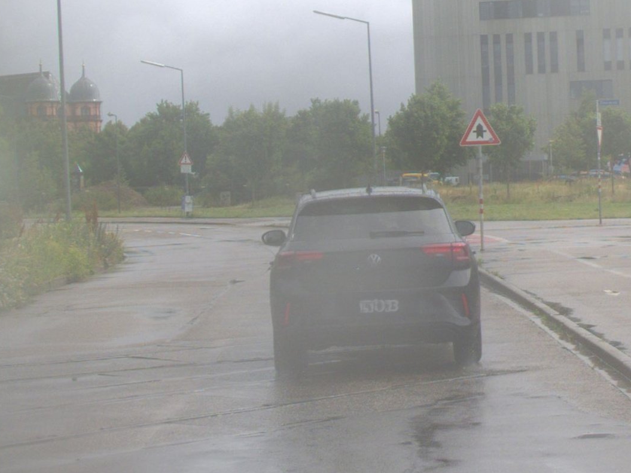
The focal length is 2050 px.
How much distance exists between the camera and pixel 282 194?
16.4 meters

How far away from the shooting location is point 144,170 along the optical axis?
16.3m

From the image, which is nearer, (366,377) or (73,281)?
(366,377)

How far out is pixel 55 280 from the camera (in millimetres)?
36870

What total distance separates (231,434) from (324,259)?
3.32 m

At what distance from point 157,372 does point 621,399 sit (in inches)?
211

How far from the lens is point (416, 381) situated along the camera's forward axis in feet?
53.5

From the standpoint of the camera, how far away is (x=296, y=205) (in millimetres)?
16461

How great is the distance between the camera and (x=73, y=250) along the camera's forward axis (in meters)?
41.2

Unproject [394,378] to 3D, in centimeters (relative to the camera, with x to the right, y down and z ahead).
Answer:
(64, 114, 1659)

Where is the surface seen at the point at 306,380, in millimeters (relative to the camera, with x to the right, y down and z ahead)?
(-72, 1147, 16451)

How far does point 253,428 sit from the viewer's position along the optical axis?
16360 mm

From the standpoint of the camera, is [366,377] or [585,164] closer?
[366,377]

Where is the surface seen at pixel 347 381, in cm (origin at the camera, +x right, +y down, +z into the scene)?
(26, 115, 1639)

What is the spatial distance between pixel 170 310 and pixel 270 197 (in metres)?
1.20

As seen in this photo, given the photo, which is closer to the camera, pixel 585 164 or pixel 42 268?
pixel 42 268

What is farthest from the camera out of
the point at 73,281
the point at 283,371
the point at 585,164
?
the point at 585,164

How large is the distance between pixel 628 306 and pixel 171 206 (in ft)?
26.3

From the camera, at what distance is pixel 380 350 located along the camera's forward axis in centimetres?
1645

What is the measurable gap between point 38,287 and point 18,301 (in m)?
2.45

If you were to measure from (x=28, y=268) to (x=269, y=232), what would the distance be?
19.6m

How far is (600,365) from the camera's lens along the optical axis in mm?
16787

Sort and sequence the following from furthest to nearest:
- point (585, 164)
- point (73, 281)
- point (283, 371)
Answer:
point (585, 164)
point (73, 281)
point (283, 371)
